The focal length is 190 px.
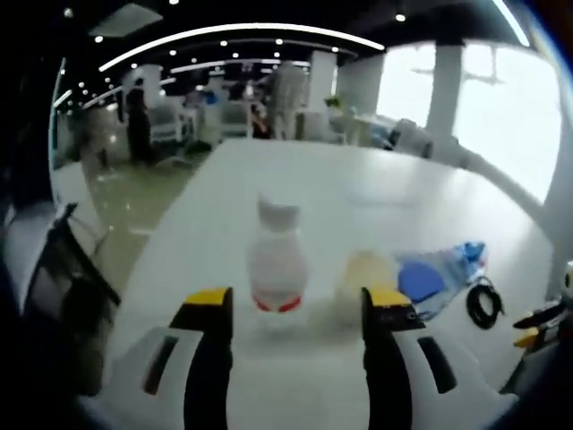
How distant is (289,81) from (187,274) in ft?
8.152

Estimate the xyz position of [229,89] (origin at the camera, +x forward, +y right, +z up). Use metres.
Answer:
(2.039, -0.849, 1.603)

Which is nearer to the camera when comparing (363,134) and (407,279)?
(407,279)

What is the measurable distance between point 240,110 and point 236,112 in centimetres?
5.2

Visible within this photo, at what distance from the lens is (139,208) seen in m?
1.546

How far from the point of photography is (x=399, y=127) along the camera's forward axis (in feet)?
7.077

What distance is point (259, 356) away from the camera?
0.165m

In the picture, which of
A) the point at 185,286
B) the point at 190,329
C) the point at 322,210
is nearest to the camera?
the point at 190,329

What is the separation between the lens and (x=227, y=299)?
9.5 centimetres

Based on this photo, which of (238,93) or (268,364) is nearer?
(268,364)

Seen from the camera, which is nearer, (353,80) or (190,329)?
(190,329)

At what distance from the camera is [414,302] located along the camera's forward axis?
0.724 ft

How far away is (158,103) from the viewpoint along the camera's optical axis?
1.736 m

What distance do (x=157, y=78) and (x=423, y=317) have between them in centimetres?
394.9

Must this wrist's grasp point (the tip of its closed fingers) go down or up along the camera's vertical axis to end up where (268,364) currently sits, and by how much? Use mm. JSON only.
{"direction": "down", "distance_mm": 120}

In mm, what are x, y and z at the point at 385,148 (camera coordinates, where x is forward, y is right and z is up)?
(2305, 1258, 857)

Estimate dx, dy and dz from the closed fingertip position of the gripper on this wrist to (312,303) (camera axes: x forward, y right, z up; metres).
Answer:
(0.109, 0.027, -0.074)

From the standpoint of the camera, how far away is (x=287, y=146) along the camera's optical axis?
0.845 m

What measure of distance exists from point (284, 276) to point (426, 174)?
980 mm

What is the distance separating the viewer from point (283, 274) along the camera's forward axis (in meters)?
0.133

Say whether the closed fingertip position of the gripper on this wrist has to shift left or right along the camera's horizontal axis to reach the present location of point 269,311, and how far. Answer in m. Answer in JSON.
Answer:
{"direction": "left", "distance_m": 0.020}

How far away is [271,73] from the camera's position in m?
2.008

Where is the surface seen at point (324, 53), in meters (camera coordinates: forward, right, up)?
(3.830, 0.836, 4.291)

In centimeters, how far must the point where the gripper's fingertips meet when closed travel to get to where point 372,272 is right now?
10.9

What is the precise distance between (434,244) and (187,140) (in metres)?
3.108

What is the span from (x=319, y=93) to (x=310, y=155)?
4738 mm

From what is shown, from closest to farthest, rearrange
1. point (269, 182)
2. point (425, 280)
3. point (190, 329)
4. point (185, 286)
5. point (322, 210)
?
point (190, 329), point (185, 286), point (425, 280), point (322, 210), point (269, 182)
